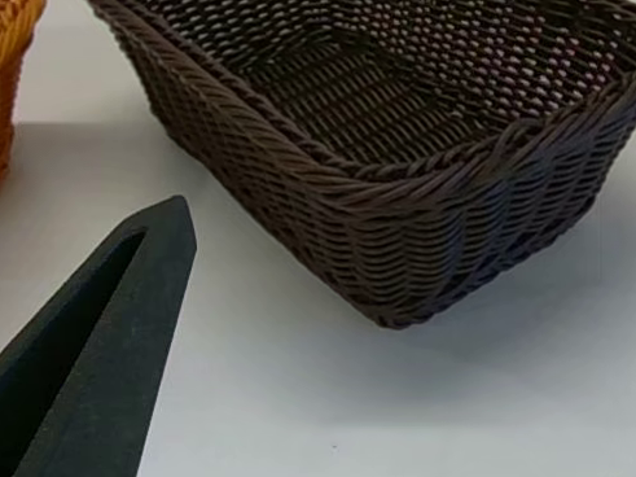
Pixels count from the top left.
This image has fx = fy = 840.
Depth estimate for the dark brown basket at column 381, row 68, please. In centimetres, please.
54.4 cm

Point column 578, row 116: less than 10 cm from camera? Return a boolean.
false

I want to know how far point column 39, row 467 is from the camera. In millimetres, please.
82 mm

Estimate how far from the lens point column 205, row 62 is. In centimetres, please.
39.0 cm

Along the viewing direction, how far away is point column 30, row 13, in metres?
0.462 m

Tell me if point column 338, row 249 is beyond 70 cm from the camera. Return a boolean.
false

